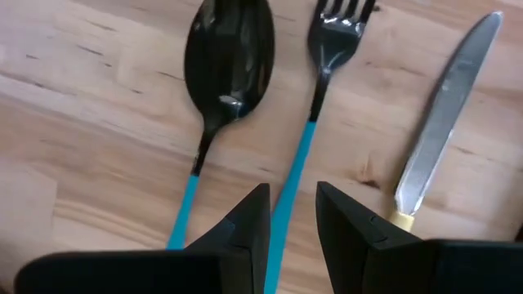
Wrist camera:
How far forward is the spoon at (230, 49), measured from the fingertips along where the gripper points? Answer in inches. 1.0
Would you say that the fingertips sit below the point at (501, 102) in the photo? yes
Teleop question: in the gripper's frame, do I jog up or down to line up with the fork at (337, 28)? up
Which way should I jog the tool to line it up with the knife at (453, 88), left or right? right
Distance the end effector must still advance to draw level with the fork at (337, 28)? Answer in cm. 4.2
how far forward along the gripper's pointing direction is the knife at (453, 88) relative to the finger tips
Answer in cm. 3.9
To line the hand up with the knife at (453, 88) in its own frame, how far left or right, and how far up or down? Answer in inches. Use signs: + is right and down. [3.2, -1.5]
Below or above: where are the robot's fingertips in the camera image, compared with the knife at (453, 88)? below
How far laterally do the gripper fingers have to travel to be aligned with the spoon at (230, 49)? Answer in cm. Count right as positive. -2.7
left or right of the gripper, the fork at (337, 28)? right
